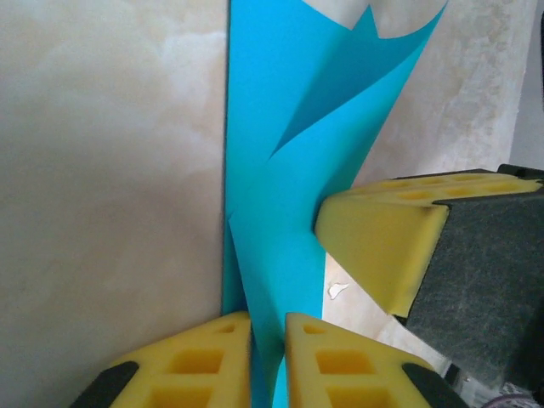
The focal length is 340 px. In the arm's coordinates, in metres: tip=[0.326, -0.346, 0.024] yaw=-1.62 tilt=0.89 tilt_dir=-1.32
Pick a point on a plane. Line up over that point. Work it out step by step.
Plane: pixel (289, 153)
Where the gripper would land: (258, 323)
Error right in the picture ≈ 0.015 m
Error up in the picture ≈ 0.048 m
Picture right, in the arm's axes = (cos(yaw), sin(yaw)) = (cos(-1.62), sin(-1.62)) = (-0.049, -0.999)
Picture up, in the arm's axes = (-sin(yaw), cos(yaw)) = (0.999, -0.049)
Move = error right × picture right + error up × picture up = 0.015 × (-0.049, -0.999) + 0.048 × (0.999, -0.049) = (0.047, -0.017) m
New position = tip + move = (0.326, -0.346) + (0.047, -0.017) = (0.373, -0.363) m
Length of the move = √(0.047² + (-0.017)²) = 0.050 m
Already lined up (within 0.02 m)? 0.050 ≥ 0.02, so no
